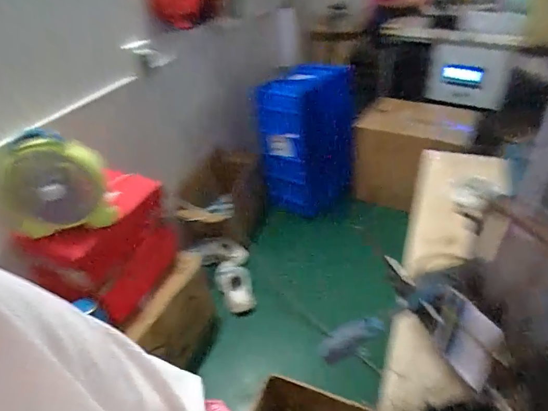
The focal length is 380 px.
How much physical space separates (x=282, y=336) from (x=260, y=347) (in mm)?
87

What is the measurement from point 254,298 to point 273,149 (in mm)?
564

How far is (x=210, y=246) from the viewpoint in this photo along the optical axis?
1537 mm

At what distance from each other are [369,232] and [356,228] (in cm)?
4.7

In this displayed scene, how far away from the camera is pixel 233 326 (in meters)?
1.36

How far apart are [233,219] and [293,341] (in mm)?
535

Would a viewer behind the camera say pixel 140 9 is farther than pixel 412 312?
Yes

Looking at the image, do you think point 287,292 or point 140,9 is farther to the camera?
point 287,292

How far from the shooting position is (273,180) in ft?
4.95

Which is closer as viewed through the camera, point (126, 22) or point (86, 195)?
point (86, 195)

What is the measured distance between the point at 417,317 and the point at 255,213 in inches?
44.04

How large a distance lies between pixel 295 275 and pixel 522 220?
117.3cm

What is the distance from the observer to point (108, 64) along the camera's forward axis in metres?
1.27

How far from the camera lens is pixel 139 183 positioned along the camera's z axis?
110.2 cm

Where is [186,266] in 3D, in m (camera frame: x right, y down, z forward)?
(-0.271, 0.191, 1.183)

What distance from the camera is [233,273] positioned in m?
1.41

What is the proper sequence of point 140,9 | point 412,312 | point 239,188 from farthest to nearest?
point 239,188 → point 140,9 → point 412,312

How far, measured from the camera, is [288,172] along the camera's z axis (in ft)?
4.81

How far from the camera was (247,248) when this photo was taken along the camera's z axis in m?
1.54

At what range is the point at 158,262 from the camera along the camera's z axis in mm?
1173

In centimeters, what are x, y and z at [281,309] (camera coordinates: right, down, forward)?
(2.5, 37.0, 135.4)

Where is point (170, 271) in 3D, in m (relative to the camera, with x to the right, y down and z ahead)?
(-0.321, 0.206, 1.187)

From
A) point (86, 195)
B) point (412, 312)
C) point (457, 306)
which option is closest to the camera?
point (457, 306)
